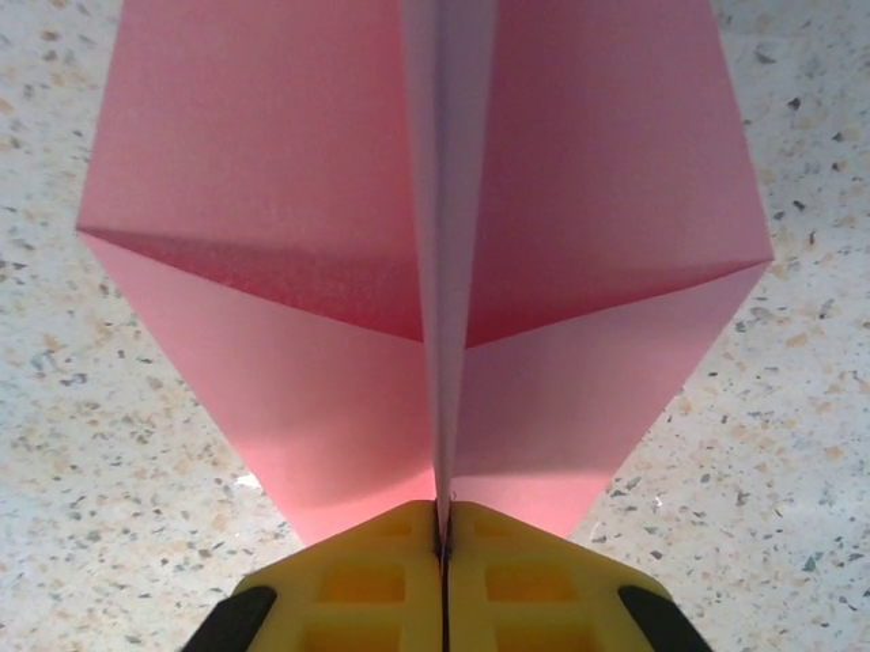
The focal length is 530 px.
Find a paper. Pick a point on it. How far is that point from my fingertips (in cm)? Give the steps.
Where the fingertips would meet: at (444, 529), depth ≈ 9.3 cm
Paper: at (432, 243), depth ≈ 7.6 cm
Forward = object depth − fingertip depth = 7.6 − 9.3 = -1.7 cm
Right of the fingertips ≈ -0.2 cm
Down from the fingertips ≈ -4.7 cm
Total distance = √(forward² + right² + down²) = √((-1.7)² + (-0.2)² + (-4.7)²) = 5.0 cm
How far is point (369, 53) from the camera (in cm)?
7.0
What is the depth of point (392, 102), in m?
0.071
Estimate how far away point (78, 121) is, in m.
0.100
